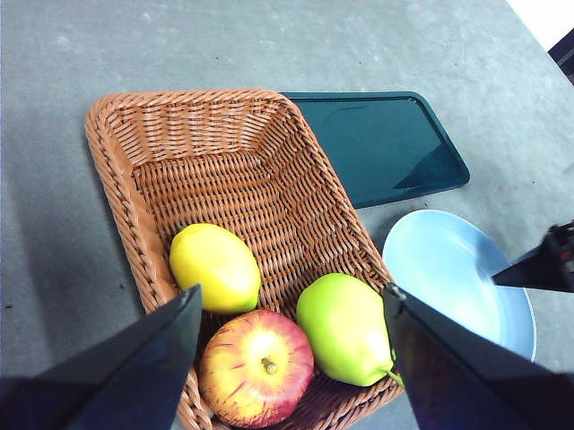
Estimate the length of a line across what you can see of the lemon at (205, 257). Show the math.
True size ≈ 8.0 cm
Endpoints: (177, 233), (257, 304)
Apparent size = √((257 - 177)² + (304 - 233)²) = 107 px
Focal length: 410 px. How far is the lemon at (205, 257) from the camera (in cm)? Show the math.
Depth = focal length · true size / apparent size = 410 · 8.0 / 107 = 30.7 cm
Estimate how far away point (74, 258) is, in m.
0.318
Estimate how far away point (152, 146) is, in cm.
36.7
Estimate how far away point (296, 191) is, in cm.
40.1
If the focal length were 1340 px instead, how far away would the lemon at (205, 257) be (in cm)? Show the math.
Depth = focal length · true size / apparent size = 1340 · 8.0 / 107 = 100.2 cm
